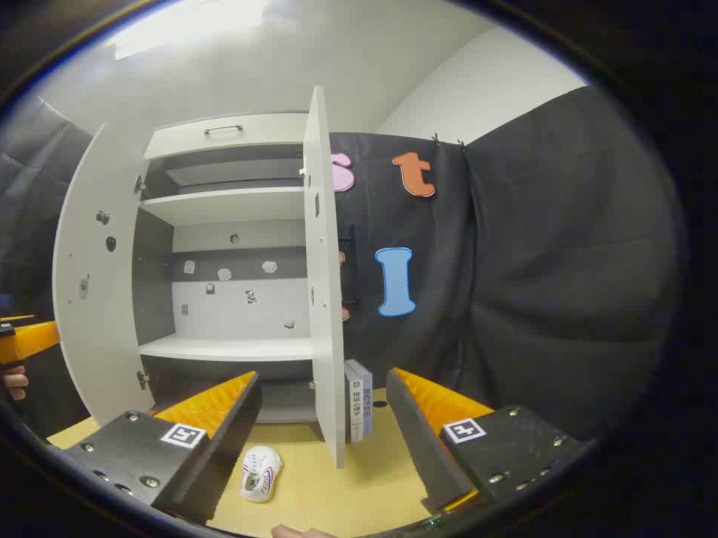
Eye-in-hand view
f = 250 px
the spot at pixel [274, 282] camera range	77.8 cm
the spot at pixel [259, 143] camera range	53.4 cm
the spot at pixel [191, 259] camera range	69.5 cm
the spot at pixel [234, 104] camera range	140.0 cm
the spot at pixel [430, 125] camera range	140.7 cm
